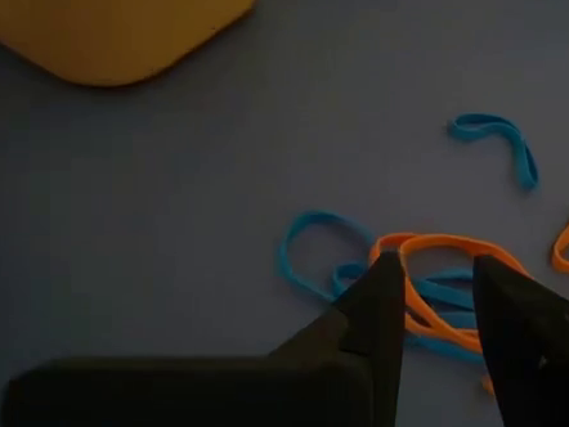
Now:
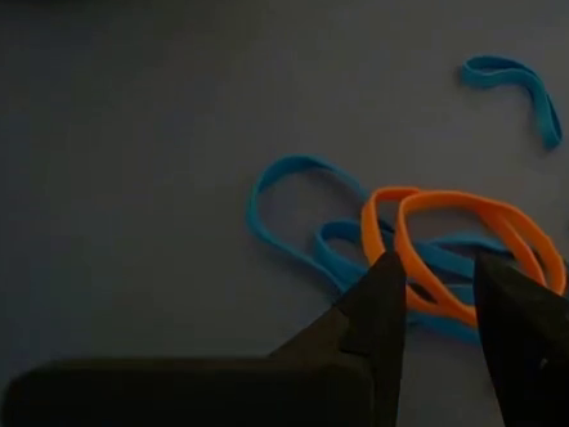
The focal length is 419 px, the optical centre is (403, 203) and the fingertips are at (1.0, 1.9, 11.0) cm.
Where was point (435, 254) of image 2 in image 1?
[428, 287]
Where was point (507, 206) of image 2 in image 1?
[490, 245]
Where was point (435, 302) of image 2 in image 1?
[430, 326]
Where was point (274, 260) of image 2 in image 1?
[301, 298]
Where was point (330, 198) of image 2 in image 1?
[343, 245]
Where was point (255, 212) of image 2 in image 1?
[284, 259]
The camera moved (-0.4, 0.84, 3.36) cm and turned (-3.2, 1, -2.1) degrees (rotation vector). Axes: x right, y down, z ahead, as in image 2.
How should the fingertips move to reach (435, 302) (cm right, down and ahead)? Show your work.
Match in image 1: (430, 326)
Lens distortion: small
Without the rotation = (430, 326) rotated by (3.2, -1, 2.1) degrees = (418, 302)
Shift in x = 418 - 435 = -17 px
Pixels from centre = 418 - 403 = 15 px
Depth = (focal length * move right - pixels from centre * move ahead) / shift = (419 * (-0.4) - 15 * 3.36) / (-17) = (-167.6 - 50.4) / (-17) = -218 / (-17) = 12.8 cm
Right of the camera = (x - centre x) * depth / focal length = (435 - 403) * 12.8 / 419 = 1.0 cm
Down from the camera = (y - centre y) * depth / focal length = (302 - 203) * 12.8 / 419 = 3.0 cm
From the fingertips = (right, down, depth) - fingertips = (1.0, 3.0, 12.8) - (1.0, 1.9, 11.0) = (0.0, 1.1, 1.8) cm
Would the fingertips close on that exact spot? maybe
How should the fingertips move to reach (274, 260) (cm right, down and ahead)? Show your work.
Match in image 1: (301, 298)
Lens distortion: small
Without the rotation = (301, 298) rotated by (3.2, -1, 2.1) degrees = (291, 270)
Shift in x = 291 - 274 = 17 px
Pixels from centre = 291 - 403 = -112 px
Depth = (focal length * move right - pixels from centre * move ahead) / shift = (419 * (-0.4) - (-112) * 3.36) / 17 = (-167.6 - (-376.32)) / 17 = 208.72 / 17 = 12.3 cm
Right of the camera = (x - centre x) * depth / focal length = (274 - 403) * 12.3 / 419 = -3.8 cm
Down from the camera = (y - centre y) * depth / focal length = (260 - 203) * 12.3 / 419 = 1.7 cm
From the fingertips = (right, down, depth) - fingertips = (-3.8, 1.7, 12.3) - (1.0, 1.9, 11.0) = (-4.8, -0.2, 1.3) cm
Would the fingertips close on that exact spot? maybe
